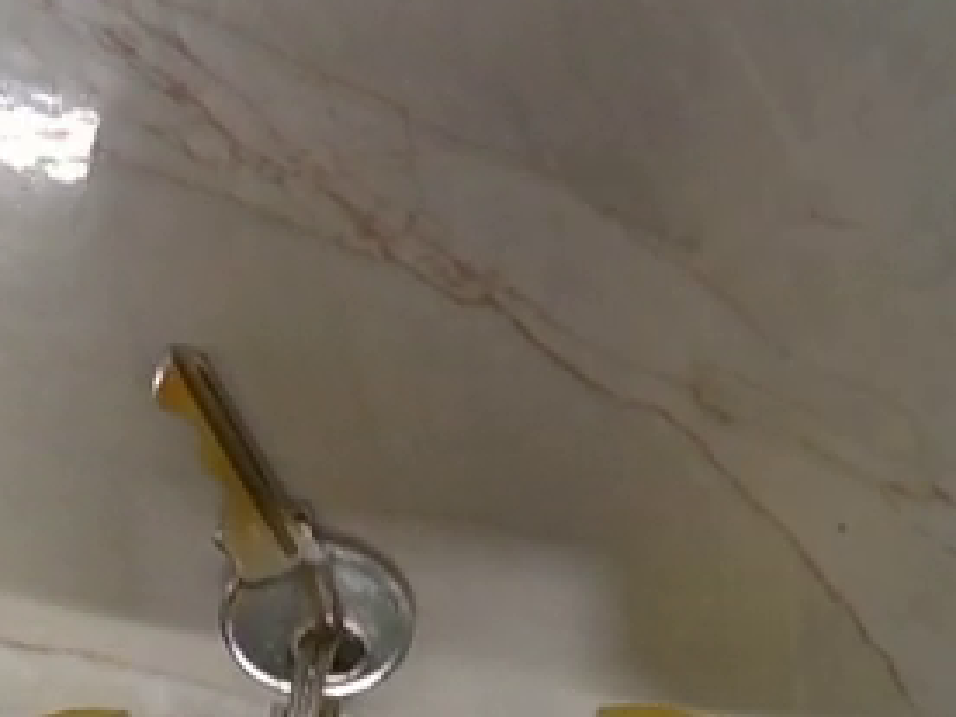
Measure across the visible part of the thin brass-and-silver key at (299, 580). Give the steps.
Real size ≈ 1.3 cm
Edges: (224, 599), (385, 559)
Apparent size = √((385 − 224)² + (599 − 559)²) = 166 px
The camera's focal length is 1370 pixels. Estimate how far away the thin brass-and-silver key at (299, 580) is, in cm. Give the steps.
Depth = focal length × real size / apparent size = 1370 × 1.3 / 166 = 10.7 cm
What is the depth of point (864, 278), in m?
0.082
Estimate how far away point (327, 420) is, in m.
0.093
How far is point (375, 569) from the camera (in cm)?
9.9
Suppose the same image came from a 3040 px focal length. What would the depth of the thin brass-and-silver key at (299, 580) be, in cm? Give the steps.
Depth = focal length × real size / apparent size = 3040 × 1.3 / 166 = 23.8 cm
